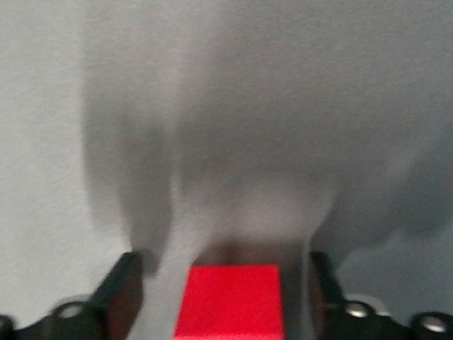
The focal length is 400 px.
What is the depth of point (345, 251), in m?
0.150
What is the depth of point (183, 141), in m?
0.137
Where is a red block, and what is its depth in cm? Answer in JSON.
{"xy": [229, 332], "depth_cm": 11.8}
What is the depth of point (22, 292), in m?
0.158
